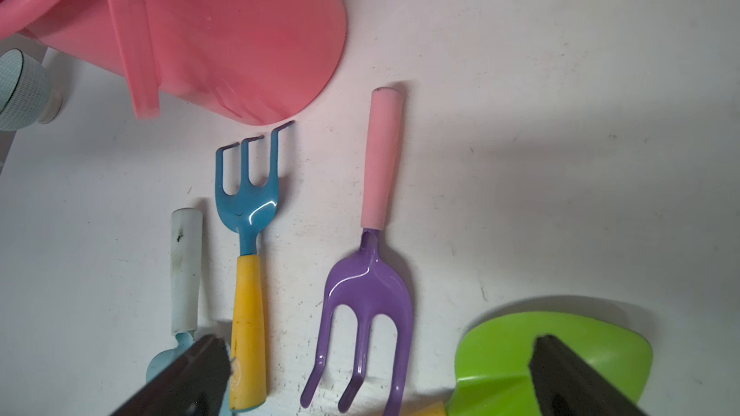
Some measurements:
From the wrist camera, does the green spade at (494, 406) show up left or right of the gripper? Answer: Right.
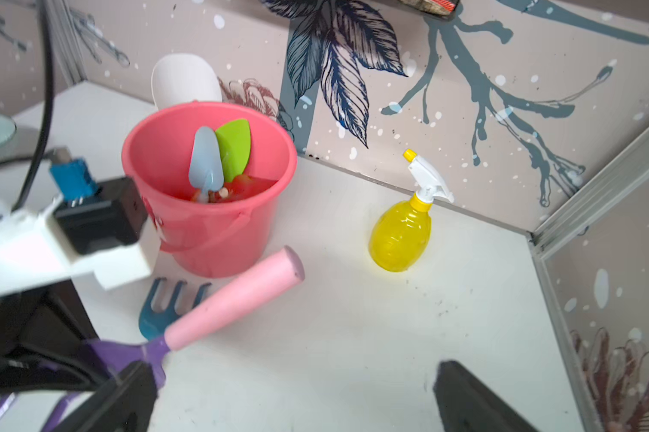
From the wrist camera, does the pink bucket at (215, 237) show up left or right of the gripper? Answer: Left.
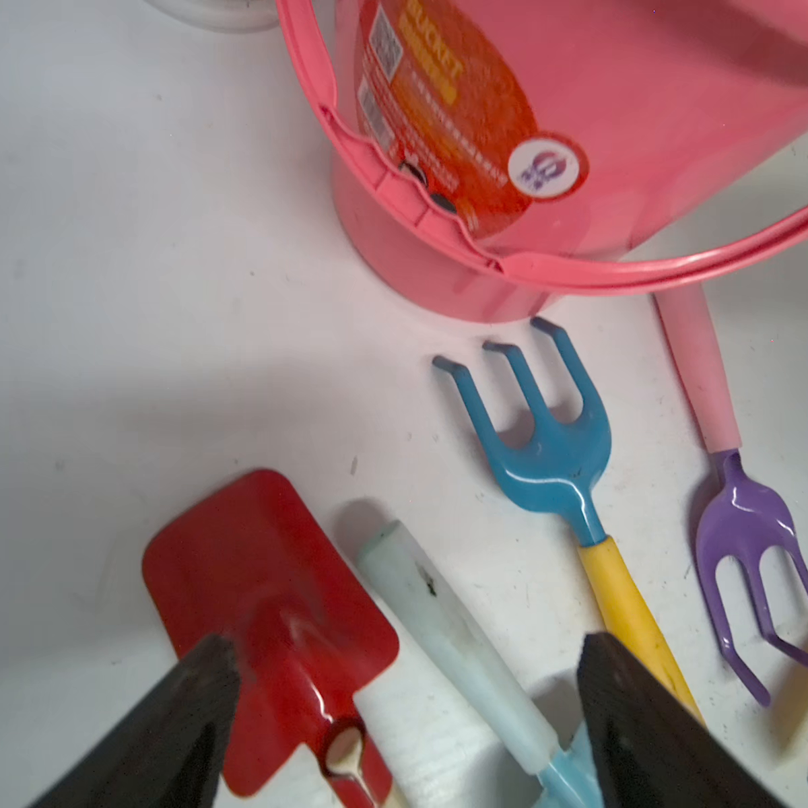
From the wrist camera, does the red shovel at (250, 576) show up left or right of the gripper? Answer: Left.
